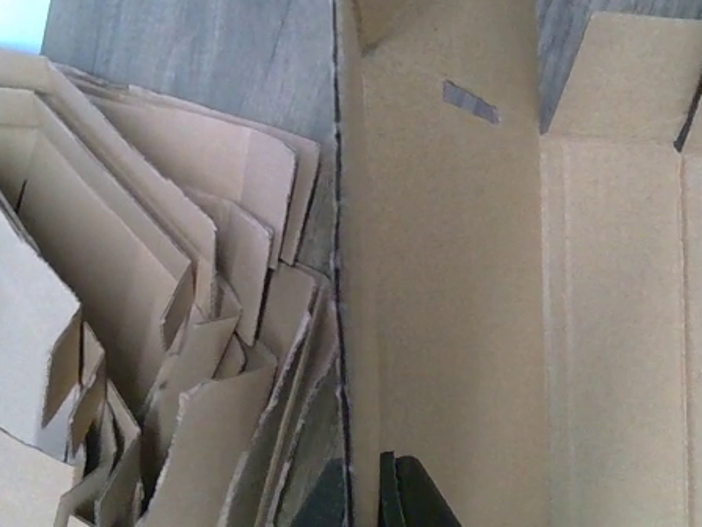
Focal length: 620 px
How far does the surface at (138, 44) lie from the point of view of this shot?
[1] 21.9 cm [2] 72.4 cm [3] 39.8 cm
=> [3]
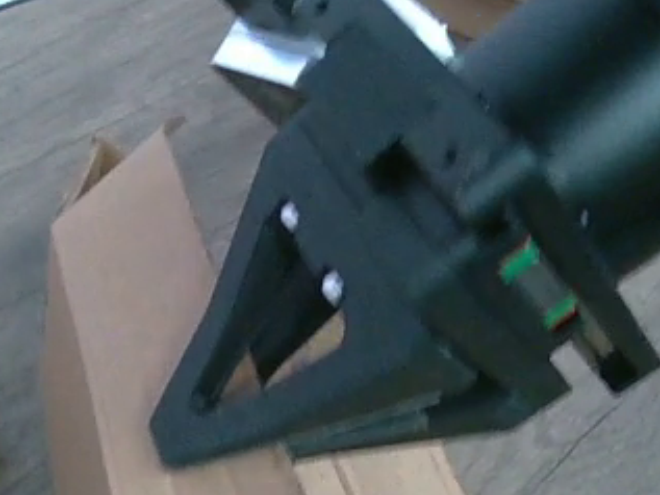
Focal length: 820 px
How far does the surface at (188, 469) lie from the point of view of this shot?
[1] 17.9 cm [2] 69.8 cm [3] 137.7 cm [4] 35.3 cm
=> [1]
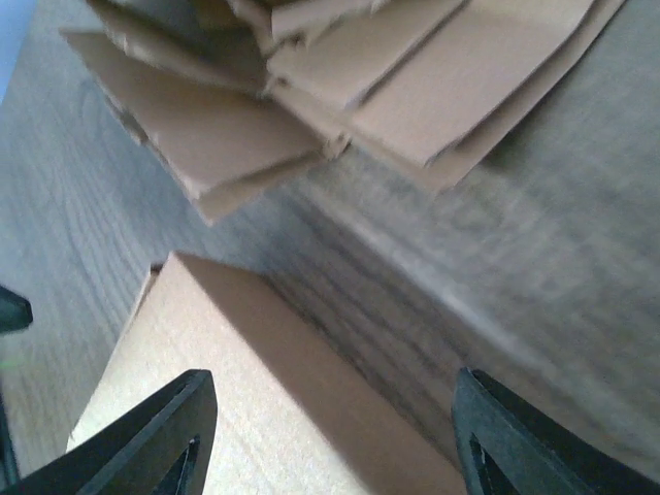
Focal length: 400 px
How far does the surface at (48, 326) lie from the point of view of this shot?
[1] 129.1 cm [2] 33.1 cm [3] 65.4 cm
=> [2]
